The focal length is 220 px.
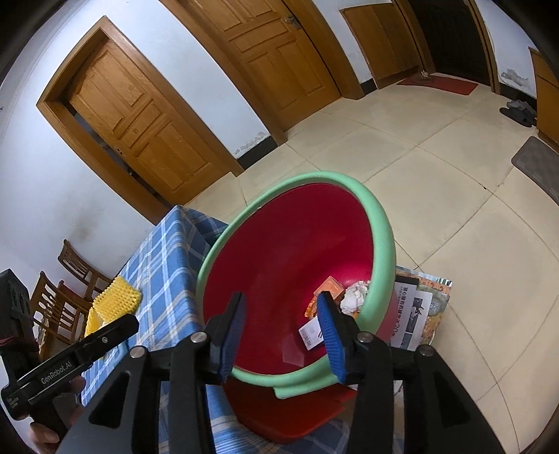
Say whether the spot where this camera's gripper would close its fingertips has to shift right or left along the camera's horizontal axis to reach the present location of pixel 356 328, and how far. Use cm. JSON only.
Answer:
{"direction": "right", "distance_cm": 3.2}

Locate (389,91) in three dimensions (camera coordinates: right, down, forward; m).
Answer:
(0.990, -1.377, 1.401)

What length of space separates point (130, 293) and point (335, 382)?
32.0cm

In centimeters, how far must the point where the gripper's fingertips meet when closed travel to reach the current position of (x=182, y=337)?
13.1

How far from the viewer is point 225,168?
1887 millimetres

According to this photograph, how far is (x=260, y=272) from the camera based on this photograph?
35.6 centimetres

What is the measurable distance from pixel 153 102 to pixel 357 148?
1673 millimetres

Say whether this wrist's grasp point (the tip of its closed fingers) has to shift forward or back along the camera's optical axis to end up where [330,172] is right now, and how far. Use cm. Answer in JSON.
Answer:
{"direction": "forward", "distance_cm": 9.2}

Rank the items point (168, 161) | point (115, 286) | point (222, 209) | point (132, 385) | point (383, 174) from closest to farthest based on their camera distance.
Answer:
1. point (132, 385)
2. point (115, 286)
3. point (383, 174)
4. point (222, 209)
5. point (168, 161)

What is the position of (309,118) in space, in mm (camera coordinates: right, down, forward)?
(274, -1166, 1761)

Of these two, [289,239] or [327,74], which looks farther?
[327,74]

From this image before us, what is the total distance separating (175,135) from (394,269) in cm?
200.0

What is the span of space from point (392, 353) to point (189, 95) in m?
1.76

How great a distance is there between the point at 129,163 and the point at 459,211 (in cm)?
248.3

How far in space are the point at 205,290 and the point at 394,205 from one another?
80.8 cm

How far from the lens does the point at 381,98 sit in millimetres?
1380

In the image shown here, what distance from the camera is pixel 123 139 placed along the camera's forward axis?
4.723ft

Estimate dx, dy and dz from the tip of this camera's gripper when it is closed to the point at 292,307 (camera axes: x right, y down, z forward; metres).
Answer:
(0.023, 0.092, 0.284)

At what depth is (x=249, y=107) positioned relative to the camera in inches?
56.01

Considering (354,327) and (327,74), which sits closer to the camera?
(354,327)

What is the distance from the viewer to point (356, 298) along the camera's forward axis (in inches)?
13.12

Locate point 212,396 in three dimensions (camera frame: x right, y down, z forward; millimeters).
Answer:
(-53, 122, 132)

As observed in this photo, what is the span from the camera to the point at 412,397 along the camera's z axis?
5.1 cm

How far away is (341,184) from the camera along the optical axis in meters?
0.21

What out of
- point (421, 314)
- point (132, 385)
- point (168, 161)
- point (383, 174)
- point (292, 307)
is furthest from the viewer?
point (168, 161)

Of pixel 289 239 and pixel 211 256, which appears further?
pixel 289 239

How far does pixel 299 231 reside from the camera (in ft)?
1.10
